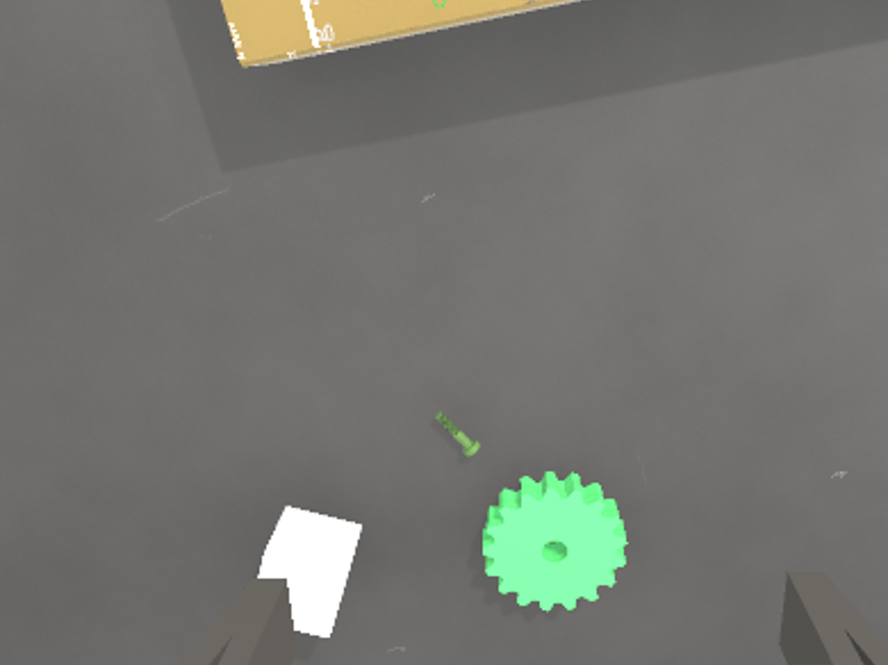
The gear lies roughly 16.5 centimetres from the fingertips.
The bolt lies roughly 15.2 centimetres from the fingertips.
The off-center distance of the block @ (310, 565) from the gripper centerline is 6.6 centimetres left.
